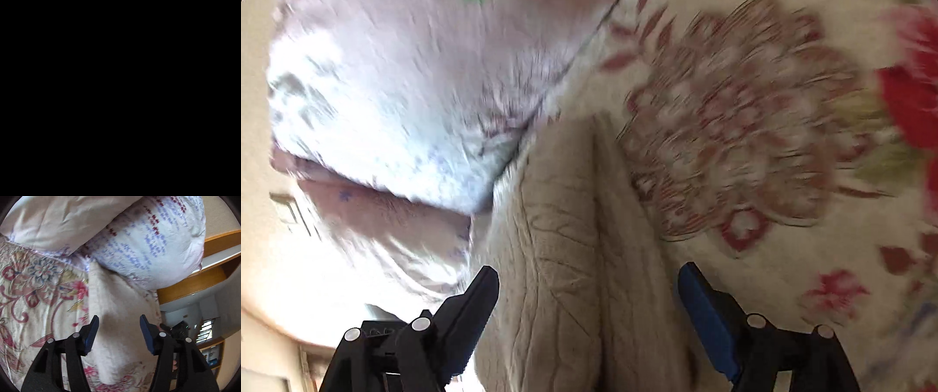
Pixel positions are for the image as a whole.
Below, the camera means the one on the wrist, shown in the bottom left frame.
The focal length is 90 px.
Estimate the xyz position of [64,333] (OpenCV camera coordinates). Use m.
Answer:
(-0.089, 0.062, 0.117)

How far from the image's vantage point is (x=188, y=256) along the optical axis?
216mm

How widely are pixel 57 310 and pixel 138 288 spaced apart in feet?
1.069

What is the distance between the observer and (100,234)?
0.156m

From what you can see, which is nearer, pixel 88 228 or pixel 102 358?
pixel 88 228

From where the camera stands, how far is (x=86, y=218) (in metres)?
0.086

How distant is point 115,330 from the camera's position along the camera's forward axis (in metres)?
0.210

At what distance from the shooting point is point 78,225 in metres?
0.089

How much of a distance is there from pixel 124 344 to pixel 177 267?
0.906ft

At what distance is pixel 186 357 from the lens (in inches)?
1.75

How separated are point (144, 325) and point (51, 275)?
16.1cm

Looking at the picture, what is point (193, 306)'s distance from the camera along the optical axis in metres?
3.384

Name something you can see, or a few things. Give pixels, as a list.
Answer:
- cream cable-knit sweater (120,310)
- floral bedspread (37,301)

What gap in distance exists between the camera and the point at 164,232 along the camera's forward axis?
0.148 metres

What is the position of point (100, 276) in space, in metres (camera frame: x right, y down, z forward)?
(-0.049, -0.044, 0.220)

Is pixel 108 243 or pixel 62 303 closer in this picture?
pixel 62 303

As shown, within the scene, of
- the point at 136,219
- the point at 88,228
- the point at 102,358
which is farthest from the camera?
the point at 102,358

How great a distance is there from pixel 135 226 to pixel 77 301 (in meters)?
0.182
